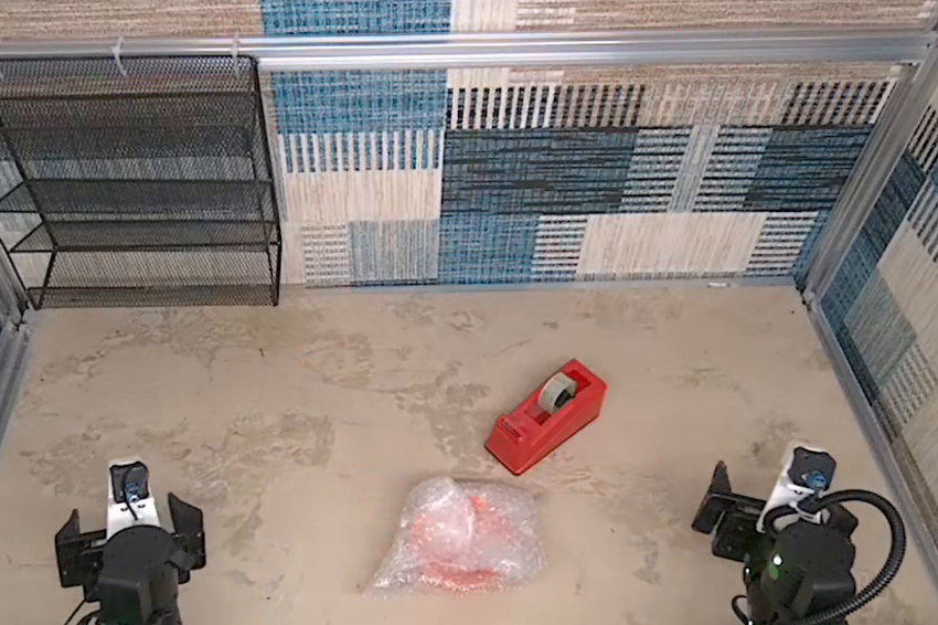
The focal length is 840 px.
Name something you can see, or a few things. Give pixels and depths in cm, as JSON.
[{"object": "black wire mesh shelf", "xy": [118, 182], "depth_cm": 111.8}]
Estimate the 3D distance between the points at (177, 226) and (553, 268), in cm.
55.3
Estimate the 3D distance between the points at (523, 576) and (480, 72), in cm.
59.3
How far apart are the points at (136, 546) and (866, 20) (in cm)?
97.0
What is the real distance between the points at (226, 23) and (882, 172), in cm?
85.1
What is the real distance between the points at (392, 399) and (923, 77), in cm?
73.6
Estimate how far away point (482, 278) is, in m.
1.269
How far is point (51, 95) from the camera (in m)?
1.016
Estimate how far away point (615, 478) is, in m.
1.037
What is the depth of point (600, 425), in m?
1.072
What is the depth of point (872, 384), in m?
1.140
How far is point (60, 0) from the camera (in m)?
0.917
